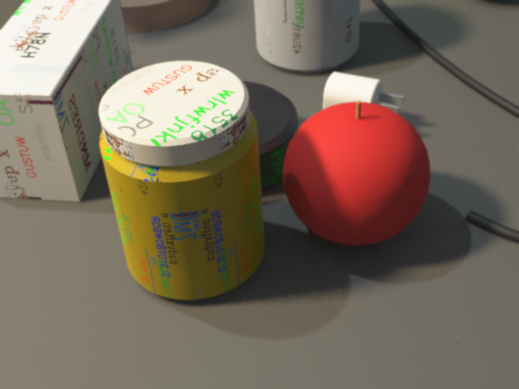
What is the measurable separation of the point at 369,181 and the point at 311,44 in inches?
7.76

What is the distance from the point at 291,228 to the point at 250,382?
0.354ft

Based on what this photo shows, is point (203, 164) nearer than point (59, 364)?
Yes

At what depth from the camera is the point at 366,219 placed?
379mm

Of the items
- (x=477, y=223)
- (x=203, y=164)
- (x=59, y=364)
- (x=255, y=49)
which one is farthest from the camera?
(x=255, y=49)

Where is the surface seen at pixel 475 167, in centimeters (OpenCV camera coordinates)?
(13.5, -1.7, 46.7)

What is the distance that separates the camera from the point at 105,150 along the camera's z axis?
353 mm

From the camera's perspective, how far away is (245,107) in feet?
1.134

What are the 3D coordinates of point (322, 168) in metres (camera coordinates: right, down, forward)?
(0.032, -0.013, 0.377)

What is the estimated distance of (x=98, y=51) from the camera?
478mm

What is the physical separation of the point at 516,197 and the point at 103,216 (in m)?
0.246

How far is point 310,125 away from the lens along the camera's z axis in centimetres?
39.5

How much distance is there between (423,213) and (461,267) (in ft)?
0.150

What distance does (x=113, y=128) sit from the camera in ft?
1.102

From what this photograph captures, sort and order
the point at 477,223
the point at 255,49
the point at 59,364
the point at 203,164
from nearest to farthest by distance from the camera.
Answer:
the point at 203,164 → the point at 59,364 → the point at 477,223 → the point at 255,49

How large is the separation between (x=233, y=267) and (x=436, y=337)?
10.7 centimetres

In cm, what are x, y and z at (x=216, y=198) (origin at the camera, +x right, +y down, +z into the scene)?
(-2.0, 0.2, 34.8)

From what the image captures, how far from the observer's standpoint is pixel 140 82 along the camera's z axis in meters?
0.364

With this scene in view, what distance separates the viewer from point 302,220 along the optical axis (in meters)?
0.404

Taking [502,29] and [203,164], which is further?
[502,29]

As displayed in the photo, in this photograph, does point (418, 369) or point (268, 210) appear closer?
point (418, 369)

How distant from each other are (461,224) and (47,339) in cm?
23.6

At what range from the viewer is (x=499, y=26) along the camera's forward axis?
601mm
